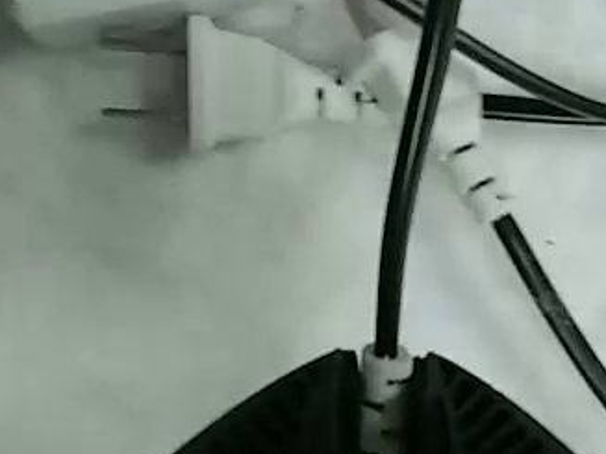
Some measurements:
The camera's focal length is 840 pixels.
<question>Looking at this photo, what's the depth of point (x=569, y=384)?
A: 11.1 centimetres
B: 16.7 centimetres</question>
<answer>B</answer>
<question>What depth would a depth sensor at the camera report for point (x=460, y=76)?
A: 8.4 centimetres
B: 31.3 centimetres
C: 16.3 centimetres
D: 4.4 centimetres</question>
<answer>C</answer>
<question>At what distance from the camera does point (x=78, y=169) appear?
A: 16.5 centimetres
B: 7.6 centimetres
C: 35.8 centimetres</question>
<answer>A</answer>
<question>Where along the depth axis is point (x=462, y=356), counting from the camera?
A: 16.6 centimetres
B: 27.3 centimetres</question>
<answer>A</answer>
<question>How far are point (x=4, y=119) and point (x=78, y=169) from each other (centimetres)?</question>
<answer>1.6 centimetres</answer>
